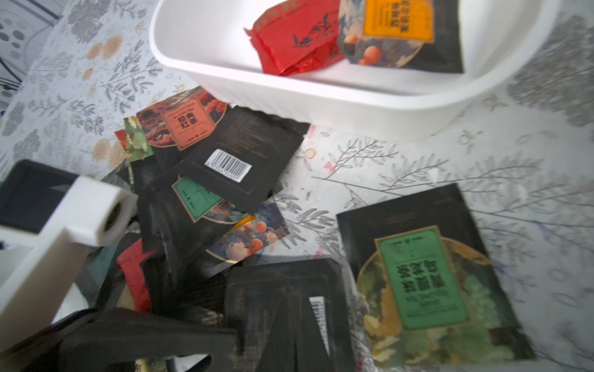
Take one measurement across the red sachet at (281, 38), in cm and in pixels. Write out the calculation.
Actual span ≈ 6.9 cm
Opposite edges: (250, 41), (337, 33)
Span in pixels = √((337 − 250)² + (41 − 33)²) = 87 px
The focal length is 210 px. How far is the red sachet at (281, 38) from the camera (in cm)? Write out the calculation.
Depth = focal length × actual span ÷ span in pixels = 210 × 6.9 ÷ 87 = 16.7 cm
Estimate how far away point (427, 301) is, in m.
0.120
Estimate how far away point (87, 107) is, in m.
0.292
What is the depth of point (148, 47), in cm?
27.9
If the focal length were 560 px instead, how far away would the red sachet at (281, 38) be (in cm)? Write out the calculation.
Depth = focal length × actual span ÷ span in pixels = 560 × 6.9 ÷ 87 = 44.4 cm
